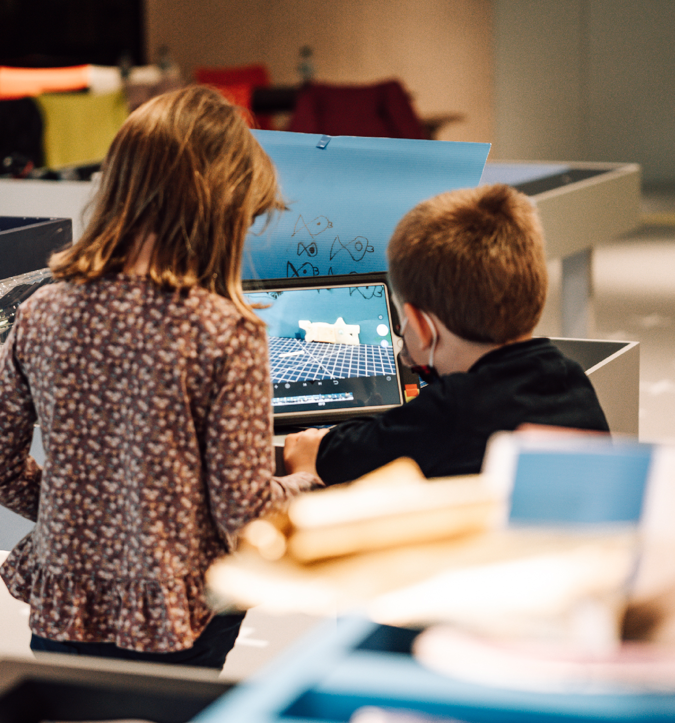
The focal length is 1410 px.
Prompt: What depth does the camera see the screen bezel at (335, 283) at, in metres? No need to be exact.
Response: approx. 1.86 m

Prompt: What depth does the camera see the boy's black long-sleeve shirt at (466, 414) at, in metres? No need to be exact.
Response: approx. 1.49 m

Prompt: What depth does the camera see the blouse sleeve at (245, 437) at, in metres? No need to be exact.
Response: approx. 1.45 m

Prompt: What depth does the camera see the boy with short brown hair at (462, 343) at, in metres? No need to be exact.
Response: approx. 1.55 m

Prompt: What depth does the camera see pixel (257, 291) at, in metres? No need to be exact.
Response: approx. 1.86 m

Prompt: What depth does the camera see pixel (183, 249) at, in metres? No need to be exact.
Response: approx. 1.47 m

